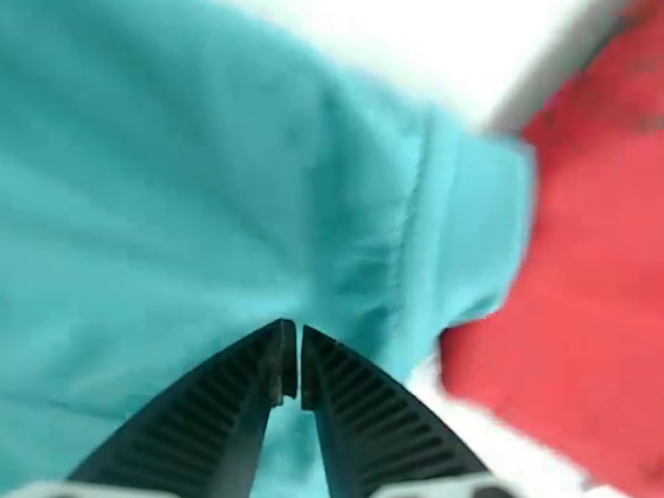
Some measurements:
Camera-to-folded red shirt at <600, 275> range?
125 millimeters

Camera-to-spot at <613, 442> range?
145 millimeters

Camera-to-spot at <454, 77> range?
137 millimeters

Camera-to-spot at <506, 36> range?
136 millimeters

